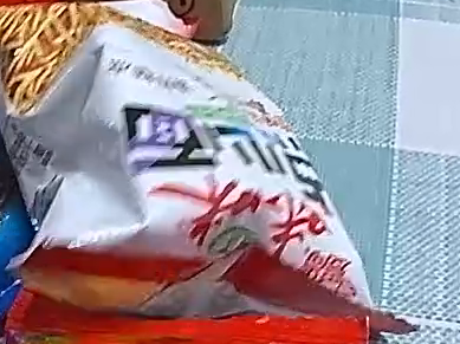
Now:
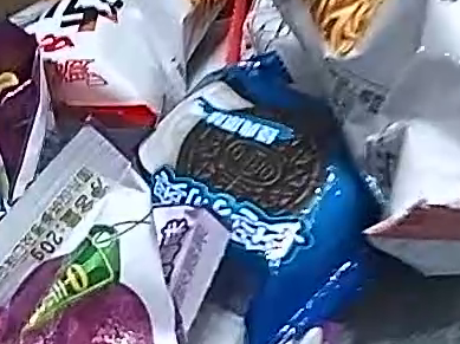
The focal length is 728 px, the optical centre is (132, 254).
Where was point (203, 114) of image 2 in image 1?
out of view
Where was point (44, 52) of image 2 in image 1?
out of view
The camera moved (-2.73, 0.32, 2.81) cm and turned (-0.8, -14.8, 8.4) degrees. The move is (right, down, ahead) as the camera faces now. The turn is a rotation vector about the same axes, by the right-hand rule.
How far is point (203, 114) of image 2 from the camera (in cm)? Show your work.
Match in image 1: out of view, so can't triangulate
Estimated depth ≈ 16.3 cm
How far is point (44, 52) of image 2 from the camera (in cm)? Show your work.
Match in image 1: out of view, so can't triangulate
Estimated depth ≈ 17.9 cm
